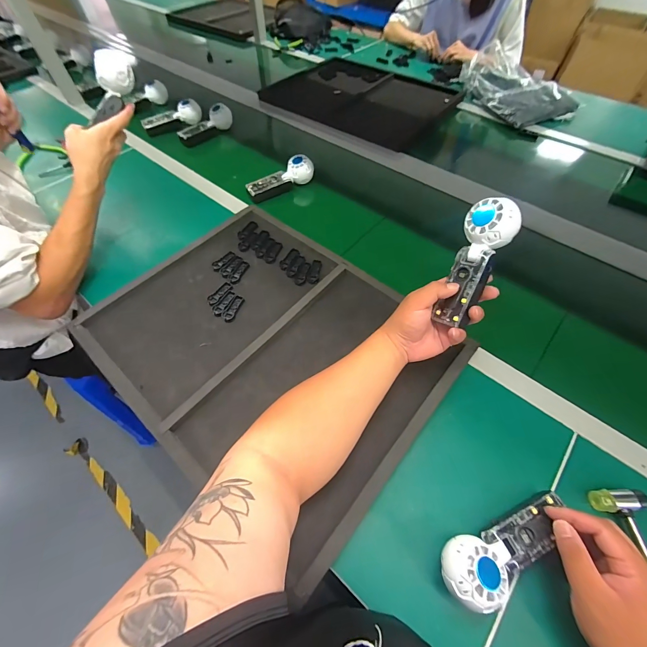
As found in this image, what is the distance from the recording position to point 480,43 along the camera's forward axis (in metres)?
1.266

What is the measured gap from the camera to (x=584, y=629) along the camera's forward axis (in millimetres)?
293

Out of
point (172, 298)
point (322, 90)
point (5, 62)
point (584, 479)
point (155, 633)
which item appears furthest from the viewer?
point (5, 62)

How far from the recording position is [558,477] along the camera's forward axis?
417 mm

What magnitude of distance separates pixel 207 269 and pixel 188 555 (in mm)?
496

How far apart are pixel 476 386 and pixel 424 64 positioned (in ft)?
4.396

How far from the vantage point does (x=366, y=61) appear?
4.095 ft

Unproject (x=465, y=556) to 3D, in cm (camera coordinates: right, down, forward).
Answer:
(14.9, 24.5, 32.1)

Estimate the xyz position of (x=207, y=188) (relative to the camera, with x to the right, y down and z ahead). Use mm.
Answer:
(-292, -340, 772)

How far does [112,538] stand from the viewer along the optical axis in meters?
0.937

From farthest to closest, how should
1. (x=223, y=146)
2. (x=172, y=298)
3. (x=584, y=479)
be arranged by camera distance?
(x=223, y=146) > (x=172, y=298) > (x=584, y=479)

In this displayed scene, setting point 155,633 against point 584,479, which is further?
point 584,479

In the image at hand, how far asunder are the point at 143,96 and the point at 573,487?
4.771 feet

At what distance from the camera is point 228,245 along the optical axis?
63.6cm

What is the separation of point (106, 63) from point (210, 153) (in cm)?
36.1

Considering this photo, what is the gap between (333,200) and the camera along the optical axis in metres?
0.802

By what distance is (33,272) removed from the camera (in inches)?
19.90

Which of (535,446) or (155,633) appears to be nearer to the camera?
(155,633)

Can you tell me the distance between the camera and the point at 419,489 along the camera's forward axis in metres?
0.406

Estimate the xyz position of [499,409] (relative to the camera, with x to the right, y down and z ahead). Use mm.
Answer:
(265, 130, 462)

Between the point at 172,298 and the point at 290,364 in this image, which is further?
the point at 172,298

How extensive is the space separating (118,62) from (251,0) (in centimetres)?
110.2

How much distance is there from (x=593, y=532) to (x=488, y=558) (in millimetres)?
111
